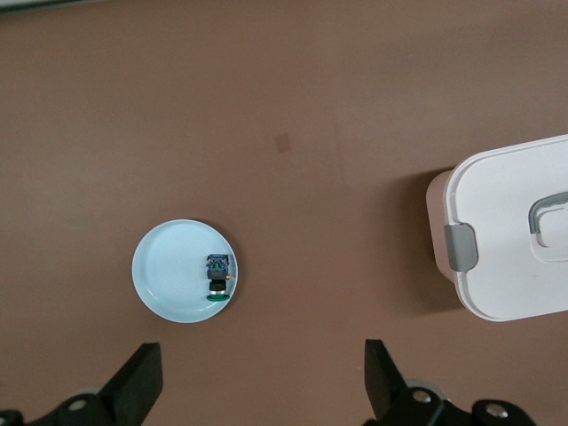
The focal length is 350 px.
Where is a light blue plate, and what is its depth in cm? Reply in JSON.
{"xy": [169, 267], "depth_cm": 61.4}
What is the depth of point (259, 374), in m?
0.635
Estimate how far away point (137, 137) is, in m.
0.595
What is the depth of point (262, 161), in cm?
59.9
